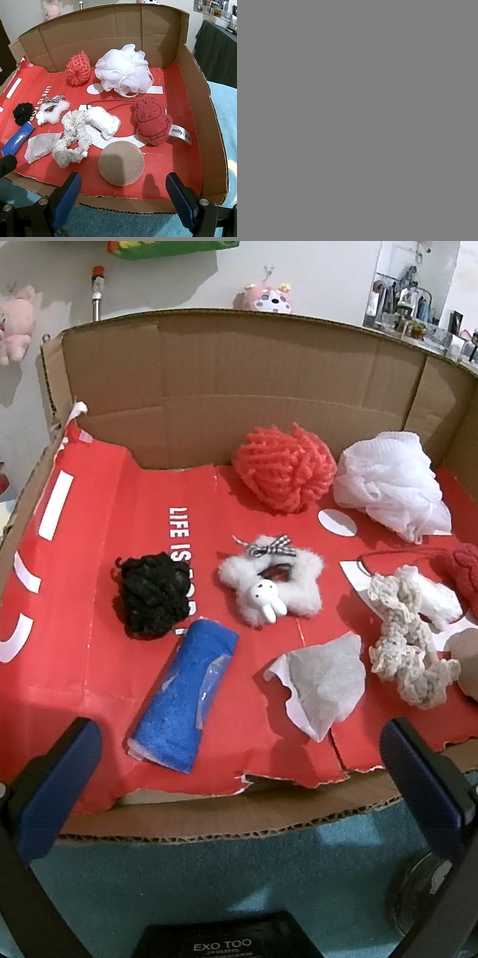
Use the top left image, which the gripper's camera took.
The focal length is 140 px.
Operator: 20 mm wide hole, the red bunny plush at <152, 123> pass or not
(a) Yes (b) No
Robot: b
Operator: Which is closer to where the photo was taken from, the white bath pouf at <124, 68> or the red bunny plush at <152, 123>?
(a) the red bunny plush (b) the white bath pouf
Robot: a
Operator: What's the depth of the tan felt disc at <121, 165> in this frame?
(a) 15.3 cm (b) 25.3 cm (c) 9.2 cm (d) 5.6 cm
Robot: a
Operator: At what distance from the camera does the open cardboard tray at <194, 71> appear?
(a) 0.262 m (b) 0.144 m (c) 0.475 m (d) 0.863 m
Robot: b
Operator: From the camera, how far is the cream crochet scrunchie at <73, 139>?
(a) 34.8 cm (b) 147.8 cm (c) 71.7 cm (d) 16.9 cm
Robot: d
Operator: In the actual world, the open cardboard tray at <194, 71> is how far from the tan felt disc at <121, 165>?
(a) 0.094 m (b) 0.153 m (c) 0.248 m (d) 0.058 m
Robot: b
